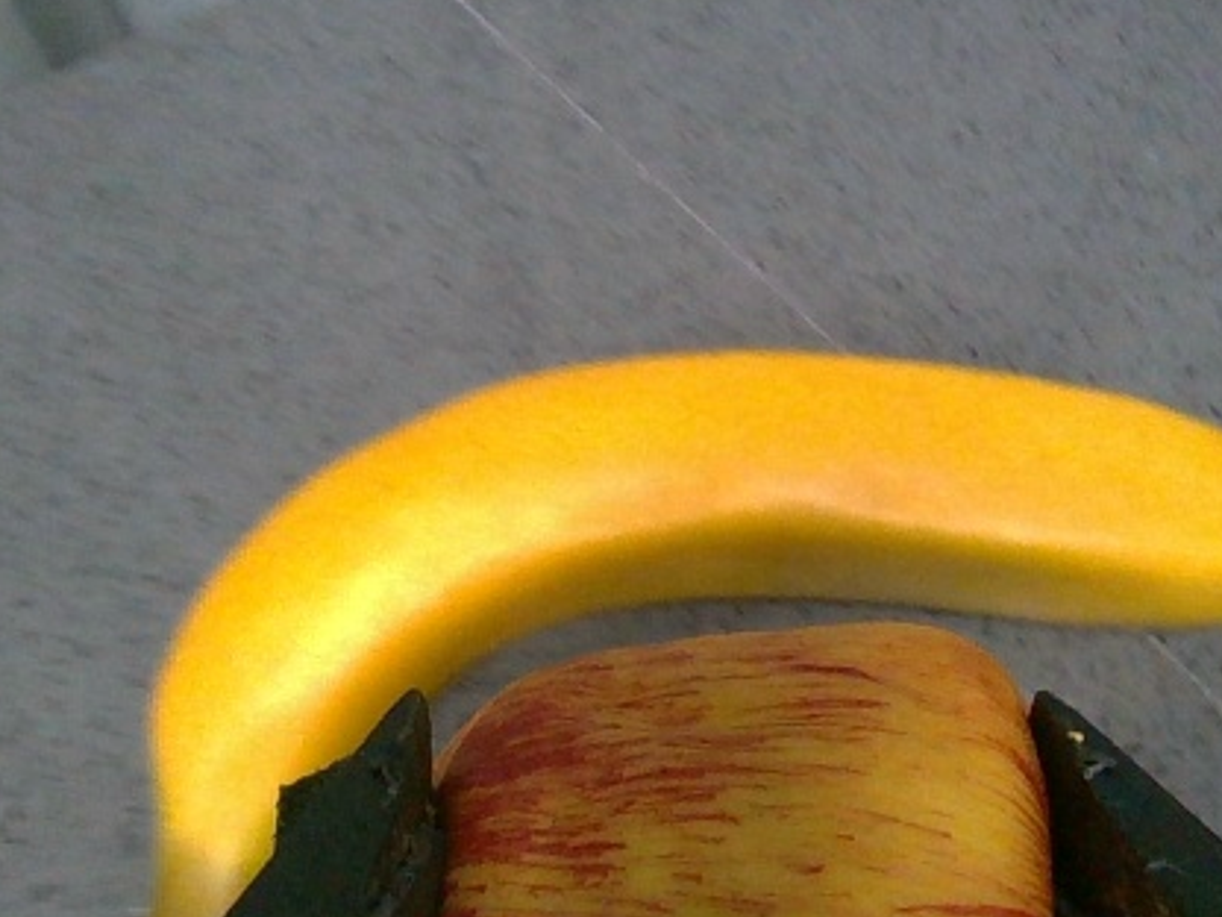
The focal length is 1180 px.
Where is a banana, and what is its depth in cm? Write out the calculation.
Position in the image: (638, 480)
Edge pixels: (153, 749), (1162, 405)
Apparent size = √((1162 - 153)² + (749 - 405)²) = 1066 px
True size ≈ 16.0 cm
Distance = focal length · true size / apparent size = 1180 · 16.0 / 1066 = 17.7 cm
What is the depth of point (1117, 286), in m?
0.234
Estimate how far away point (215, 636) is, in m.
0.169
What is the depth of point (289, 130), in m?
0.273
